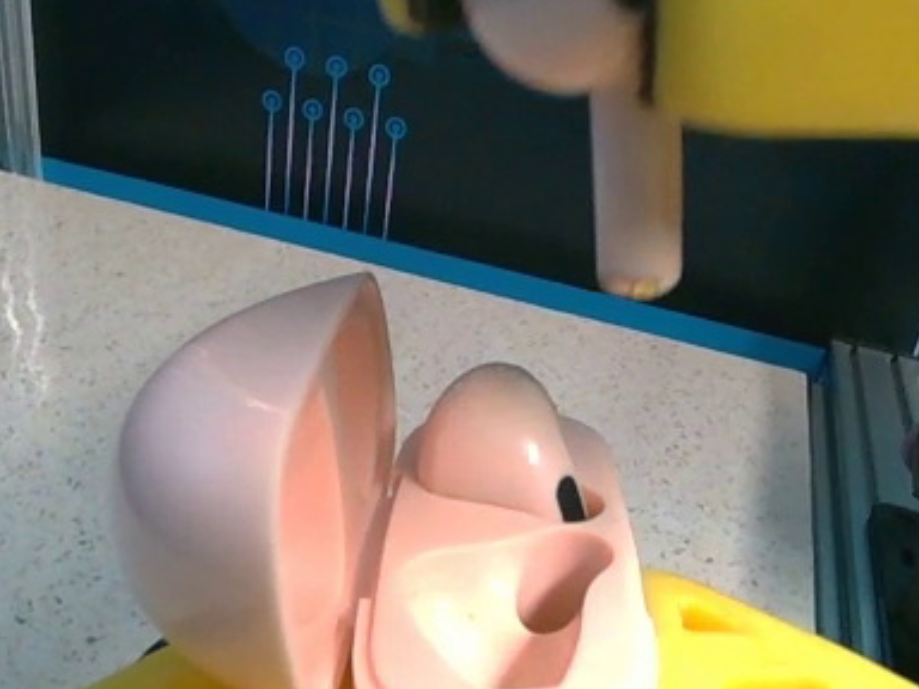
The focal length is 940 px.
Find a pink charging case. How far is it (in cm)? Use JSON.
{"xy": [295, 553], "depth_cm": 5.6}
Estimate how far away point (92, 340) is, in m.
0.570
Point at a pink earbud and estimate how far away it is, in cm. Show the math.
Pixel: (494, 446)
Edges: (426, 419), (566, 450)
Size in pixels = √((566 − 426)² + (450 − 419)²) = 143 px
Real size ≈ 1.2 cm
Depth = focal length × real size ÷ size in pixels = 940 × 1.2 ÷ 143 = 7.9 cm
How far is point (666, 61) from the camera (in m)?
0.049
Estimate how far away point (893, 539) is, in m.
0.486
